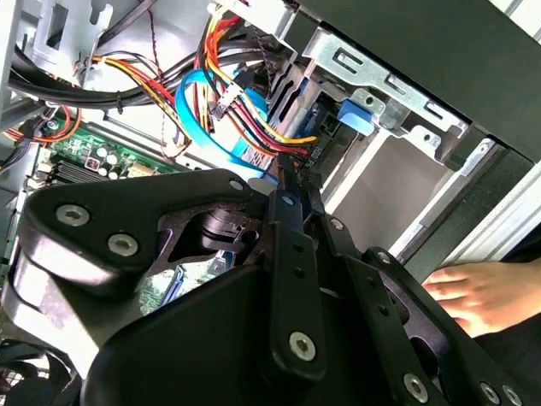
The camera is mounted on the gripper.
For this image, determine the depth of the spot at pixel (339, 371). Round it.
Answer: 7 cm
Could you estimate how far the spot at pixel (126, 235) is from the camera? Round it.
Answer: 7 cm
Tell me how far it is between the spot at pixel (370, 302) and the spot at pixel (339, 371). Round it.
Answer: 2 cm
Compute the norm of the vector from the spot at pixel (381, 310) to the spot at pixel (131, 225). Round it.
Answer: 6 cm
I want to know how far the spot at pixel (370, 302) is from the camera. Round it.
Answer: 8 cm
